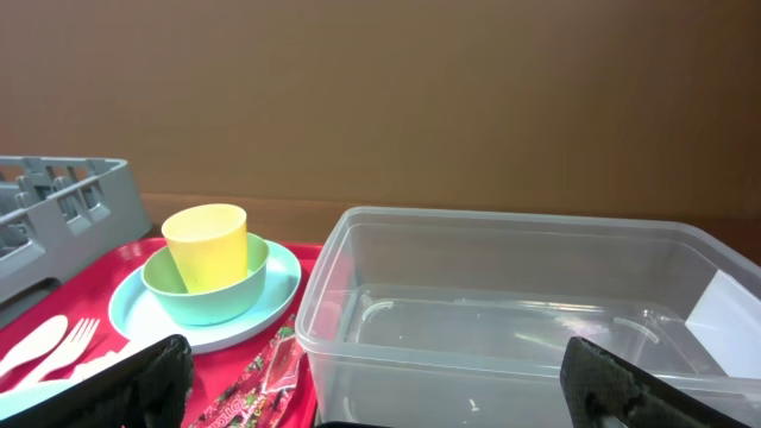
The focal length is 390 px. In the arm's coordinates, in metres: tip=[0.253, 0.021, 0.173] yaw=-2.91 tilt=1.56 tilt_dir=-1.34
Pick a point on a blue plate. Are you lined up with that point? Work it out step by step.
Blue plate: pixel (140, 321)
Spot straight below the gripper: below the image
Offset right in the image ≈ -0.223 m
Offset up in the image ≈ 0.211 m
Image right, in the arm's axes = (cos(yaw), sin(yaw)) = (cos(-2.91), sin(-2.91)) = (-0.973, -0.230)
Image up, in the arm's axes = (-sin(yaw), cos(yaw)) = (0.230, -0.973)
Move = offset right × image right + offset up × image up = -0.223 × (-0.973, -0.230) + 0.211 × (0.230, -0.973) = (0.266, -0.154) m
Target = tip + move = (0.253, 0.021) + (0.266, -0.154) = (0.519, -0.133) m
Distance to move = √(0.266² + (-0.154)²) = 0.307 m
Lined up (within 0.02 m)? 0.307 ≥ 0.02, so no
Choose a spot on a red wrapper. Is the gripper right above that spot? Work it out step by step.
Red wrapper: pixel (250, 406)
Spot straight below the gripper: below the image
Offset right in the image ≈ -0.090 m
Offset up in the image ≈ 0.119 m
Image right, in the arm's axes = (cos(yaw), sin(yaw)) = (cos(-2.91), sin(-2.91)) = (-0.973, -0.230)
Image up, in the arm's axes = (-sin(yaw), cos(yaw)) = (0.230, -0.973)
Move = offset right × image right + offset up × image up = -0.090 × (-0.973, -0.230) + 0.119 × (0.230, -0.973) = (0.115, -0.095) m
Target = tip + move = (0.253, 0.021) + (0.115, -0.095) = (0.368, -0.074) m
Distance to move = √(0.115² + (-0.095)²) = 0.149 m
Lined up (within 0.02 m)? 0.149 ≥ 0.02, so no
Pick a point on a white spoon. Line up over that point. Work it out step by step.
White spoon: pixel (36, 345)
Spot straight below the gripper: below the image
Offset right in the image ≈ -0.294 m
Offset up in the image ≈ 0.177 m
Image right, in the arm's axes = (cos(yaw), sin(yaw)) = (cos(-2.91), sin(-2.91)) = (-0.973, -0.230)
Image up, in the arm's axes = (-sin(yaw), cos(yaw)) = (0.230, -0.973)
Move = offset right × image right + offset up × image up = -0.294 × (-0.973, -0.230) + 0.177 × (0.230, -0.973) = (0.327, -0.105) m
Target = tip + move = (0.253, 0.021) + (0.327, -0.105) = (0.580, -0.084) m
Distance to move = √(0.327² + (-0.105)²) = 0.343 m
Lined up already (within 0.02 m)? 0.343 ≥ 0.02, so no
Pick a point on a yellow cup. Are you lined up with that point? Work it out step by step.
Yellow cup: pixel (192, 238)
Spot straight below the gripper: below the image
Offset right in the image ≈ -0.174 m
Offset up in the image ≈ 0.244 m
Image right, in the arm's axes = (cos(yaw), sin(yaw)) = (cos(-2.91), sin(-2.91)) = (-0.973, -0.230)
Image up, in the arm's axes = (-sin(yaw), cos(yaw)) = (0.230, -0.973)
Move = offset right × image right + offset up × image up = -0.174 × (-0.973, -0.230) + 0.244 × (0.230, -0.973) = (0.225, -0.197) m
Target = tip + move = (0.253, 0.021) + (0.225, -0.197) = (0.478, -0.176) m
Distance to move = √(0.225² + (-0.197)²) = 0.299 m
Lined up (within 0.02 m)? 0.299 ≥ 0.02, so no
